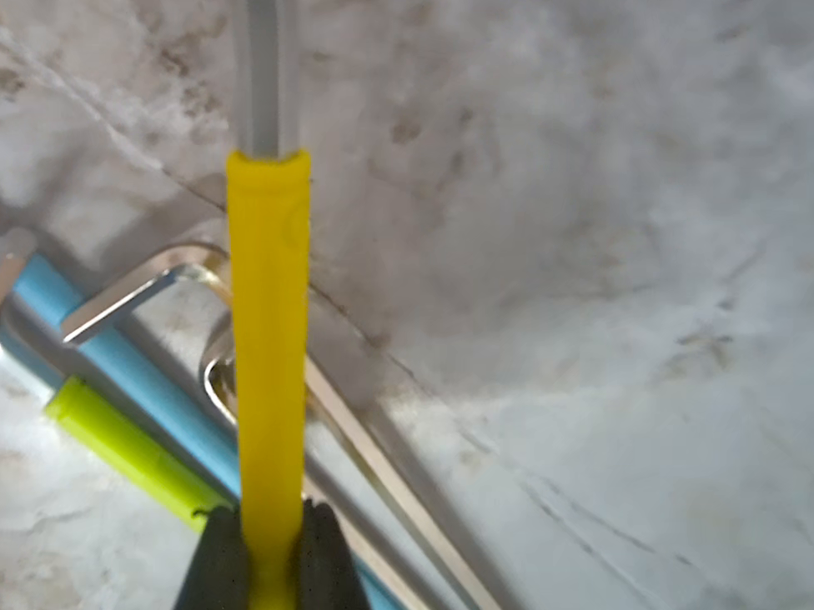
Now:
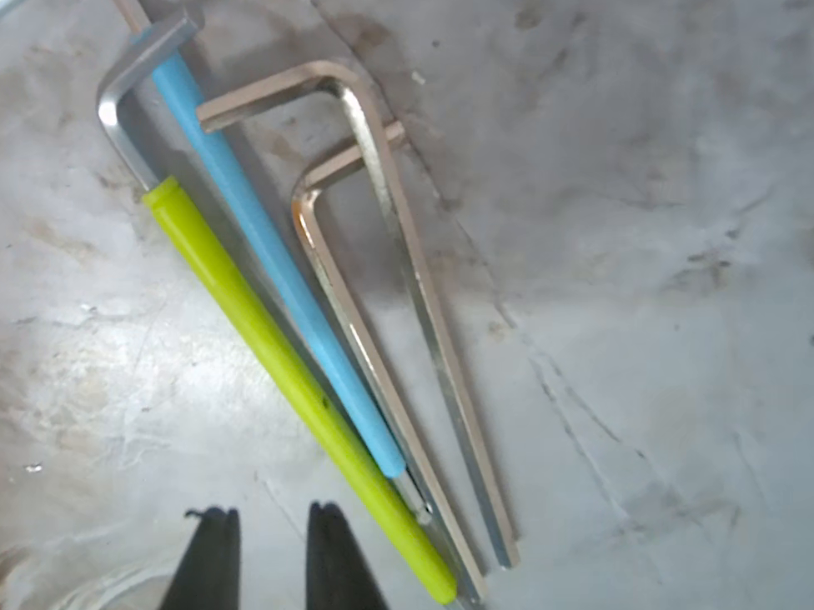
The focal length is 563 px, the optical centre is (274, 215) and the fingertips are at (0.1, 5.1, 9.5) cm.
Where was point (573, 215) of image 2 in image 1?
[522, 323]
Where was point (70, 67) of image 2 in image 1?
out of view
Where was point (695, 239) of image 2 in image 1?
[680, 319]
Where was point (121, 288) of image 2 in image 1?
[61, 488]
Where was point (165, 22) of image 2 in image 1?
[8, 238]
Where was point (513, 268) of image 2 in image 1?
[469, 392]
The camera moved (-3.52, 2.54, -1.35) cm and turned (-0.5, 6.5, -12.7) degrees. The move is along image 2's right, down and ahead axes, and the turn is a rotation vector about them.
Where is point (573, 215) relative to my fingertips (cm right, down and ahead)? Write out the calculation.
Same point in image 1: (522, 323)
Lens distortion: small
Corrected for the turn = (522, 323) rotated by (0.5, -6.5, 12.7) degrees = (422, 357)
Disparity in x = 422 - 573 = -151 px
Pixels from centre = 422 - 274 = 148 px
Depth = (focal length * move right - pixels from centre * move ahead) / disparity = (563 * (-3.52) - 148 * (-1.35)) / (-151) = (-1981.76 - (-199.8)) / (-151) = -1781.96 / (-151) = 11.8 cm
Right of the camera = (x - centre x) * depth / focal length = (573 - 274) * 11.8 / 563 = 6.3 cm
Down from the camera = (y - centre y) * depth / focal length = (215 - 215) * 11.8 / 563 = 0.0 cm
From the fingertips = (right, down, depth) - fingertips = (6.3, 0.0, 11.8) - (0.1, 5.1, 9.5) = (6.2, -5.1, 2.3) cm
If I closed now, would that point be between the fingertips? no
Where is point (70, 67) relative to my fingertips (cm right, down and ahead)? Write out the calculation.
Same point in image 1: out of view, so can't triangulate
Depth by eye ≈ 11.4 cm
Right of the camera ≈ -4.1 cm
Down from the camera ≈ -2.8 cm
From the fingertips = (right, down, depth) - fingertips = (-4.1, -2.8, 11.4) - (0.1, 5.1, 9.5) = (-4.2, -7.9, 1.9) cm
If I closed now, would that point be between the fingertips? no
